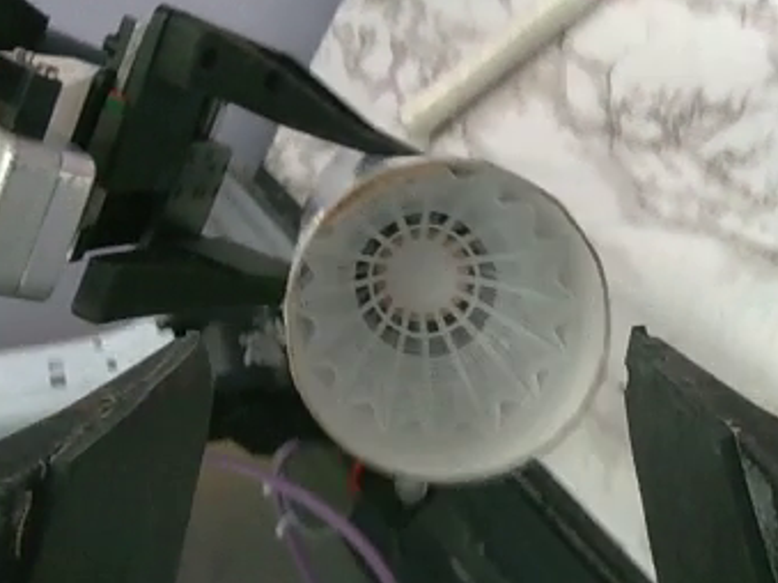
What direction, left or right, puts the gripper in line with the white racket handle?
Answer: right
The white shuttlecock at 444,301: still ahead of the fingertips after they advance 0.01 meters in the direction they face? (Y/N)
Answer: Y
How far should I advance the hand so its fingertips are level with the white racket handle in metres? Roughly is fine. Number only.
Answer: 0.38
